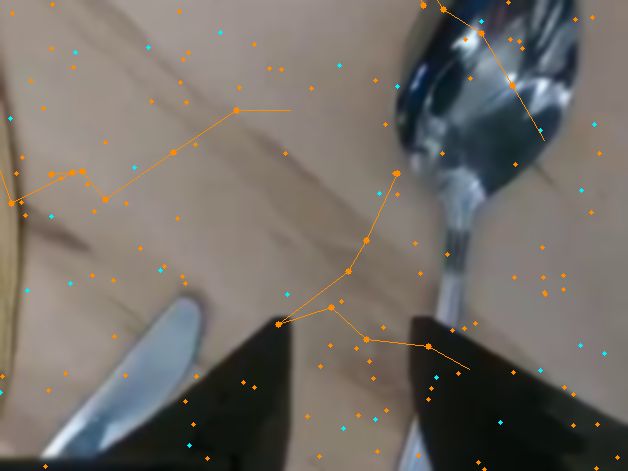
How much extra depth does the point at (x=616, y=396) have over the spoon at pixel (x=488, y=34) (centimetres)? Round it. 5 cm
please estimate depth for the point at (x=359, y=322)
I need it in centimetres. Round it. 16 cm
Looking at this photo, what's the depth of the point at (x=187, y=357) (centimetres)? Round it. 17 cm
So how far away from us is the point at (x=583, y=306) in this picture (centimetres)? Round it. 16 cm
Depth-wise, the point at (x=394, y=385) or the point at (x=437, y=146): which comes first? the point at (x=437, y=146)
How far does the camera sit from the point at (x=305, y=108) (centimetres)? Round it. 15 cm
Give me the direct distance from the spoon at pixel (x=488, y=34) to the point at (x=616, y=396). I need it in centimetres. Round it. 11 cm
